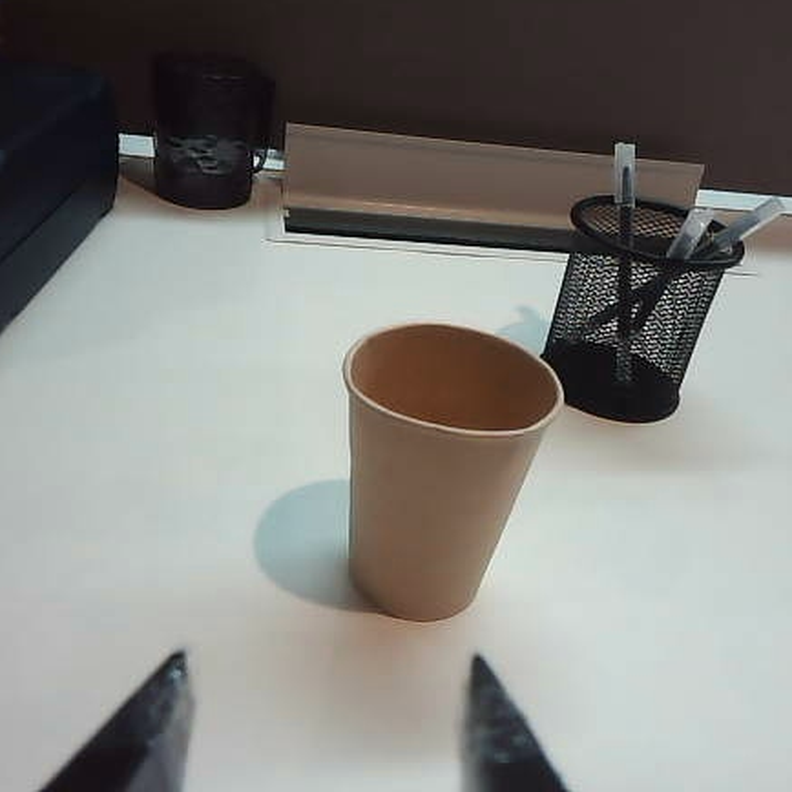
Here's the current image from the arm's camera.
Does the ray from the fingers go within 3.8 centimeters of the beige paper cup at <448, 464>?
no

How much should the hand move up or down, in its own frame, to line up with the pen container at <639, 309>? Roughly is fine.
10 centimeters down

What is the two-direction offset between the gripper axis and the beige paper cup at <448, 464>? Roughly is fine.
2 centimeters right, 8 centimeters down

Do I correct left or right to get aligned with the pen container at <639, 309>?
right

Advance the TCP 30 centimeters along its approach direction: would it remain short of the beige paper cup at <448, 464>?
no

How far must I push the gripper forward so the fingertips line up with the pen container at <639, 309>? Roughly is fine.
32 centimeters

